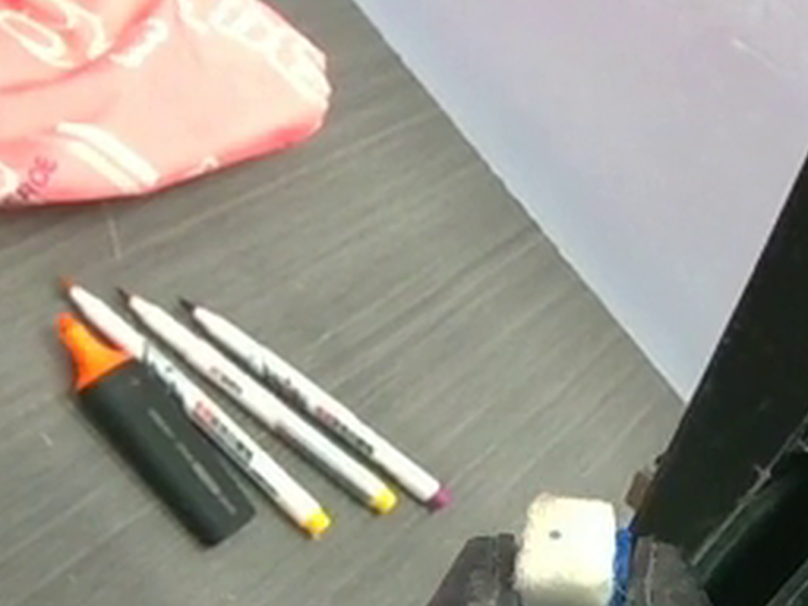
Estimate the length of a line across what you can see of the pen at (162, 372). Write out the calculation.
Real span: about 13.0 cm
Edge pixels: (73, 285), (323, 530)
Span in pixels = sqrt((323 - 73)^2 + (530 - 285)^2) = 350 px
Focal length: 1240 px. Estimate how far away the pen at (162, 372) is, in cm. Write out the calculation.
Depth = focal length * real span / span in pixels = 1240 * 13.0 / 350 = 46.1 cm
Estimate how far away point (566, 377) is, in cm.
62.9
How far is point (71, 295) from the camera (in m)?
0.456
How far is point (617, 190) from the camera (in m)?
0.699
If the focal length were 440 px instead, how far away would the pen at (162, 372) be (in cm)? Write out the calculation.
Depth = focal length * real span / span in pixels = 440 * 13.0 / 350 = 16.3 cm
